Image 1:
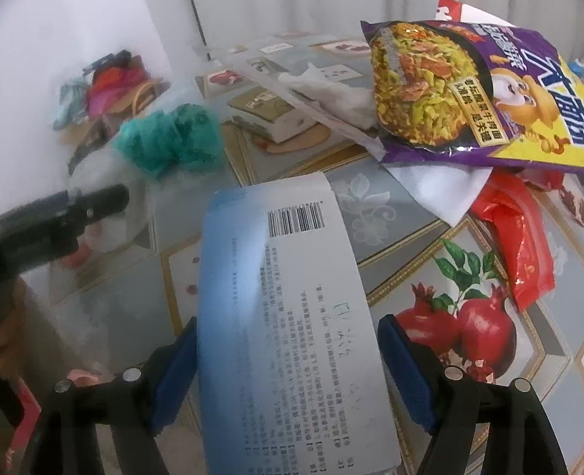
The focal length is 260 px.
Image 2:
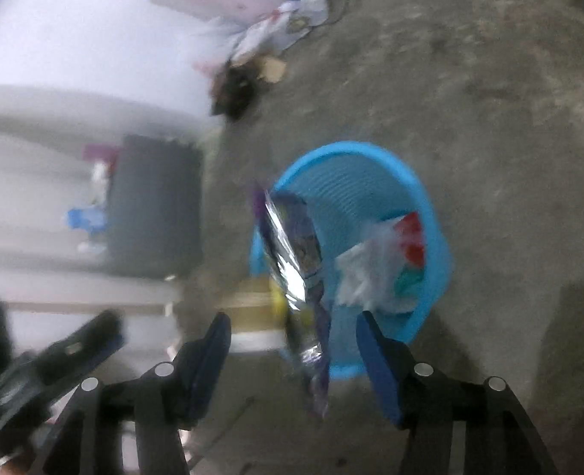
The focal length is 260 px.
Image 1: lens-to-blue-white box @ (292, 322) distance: 9.8cm
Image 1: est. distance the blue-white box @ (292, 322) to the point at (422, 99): 19.5cm
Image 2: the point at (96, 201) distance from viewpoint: 80.4cm
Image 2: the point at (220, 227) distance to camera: 91.9cm
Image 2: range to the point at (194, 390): 6.6cm
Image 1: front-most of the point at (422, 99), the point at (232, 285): the point at (232, 285)
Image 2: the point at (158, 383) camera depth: 6.2cm
